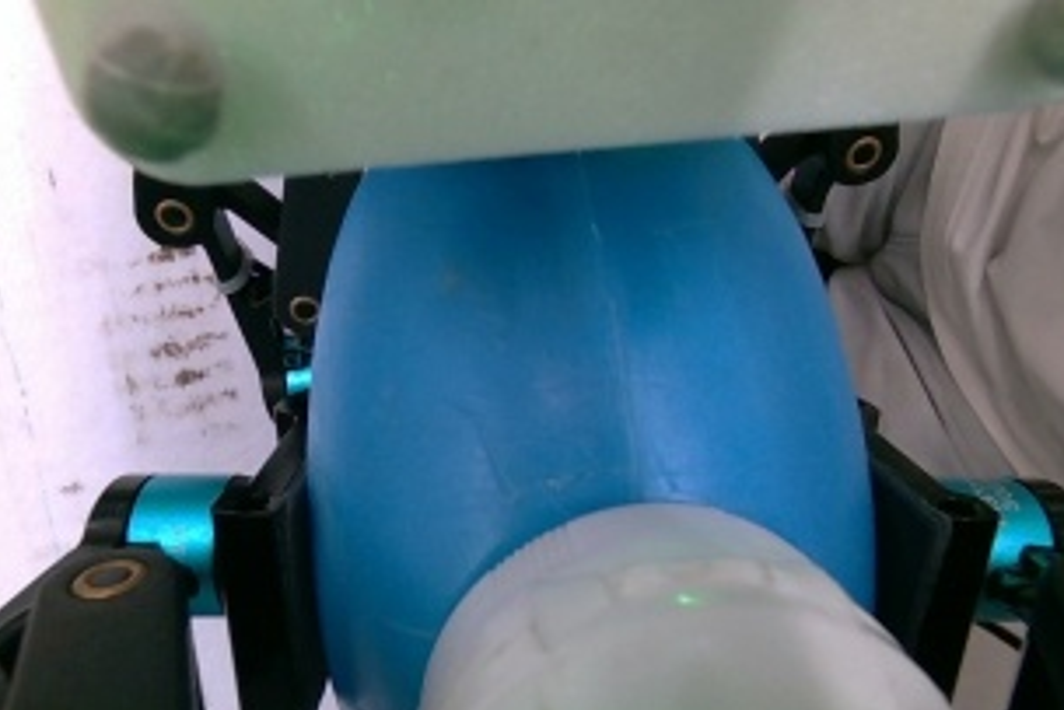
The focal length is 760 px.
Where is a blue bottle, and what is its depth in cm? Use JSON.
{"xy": [579, 361], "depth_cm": 7.2}
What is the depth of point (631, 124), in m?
0.047
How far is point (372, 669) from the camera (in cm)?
7.8
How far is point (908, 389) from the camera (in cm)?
43.0
